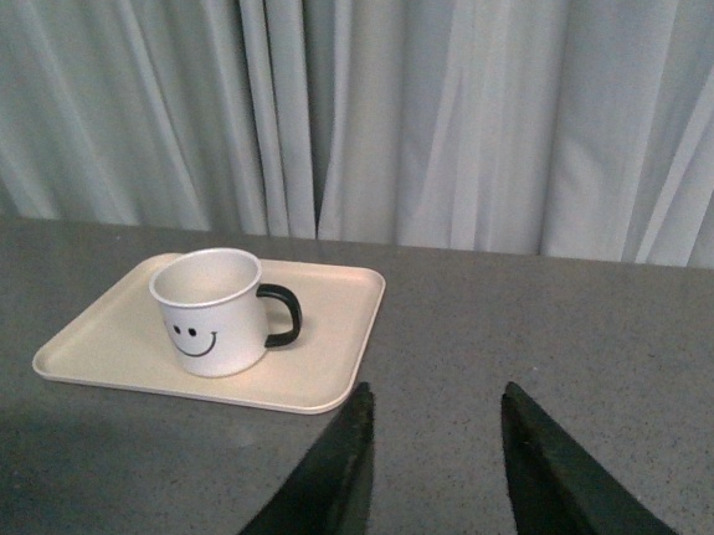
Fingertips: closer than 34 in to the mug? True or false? True
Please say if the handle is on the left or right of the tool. Left, no doubt.
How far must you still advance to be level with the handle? 11.2 in.
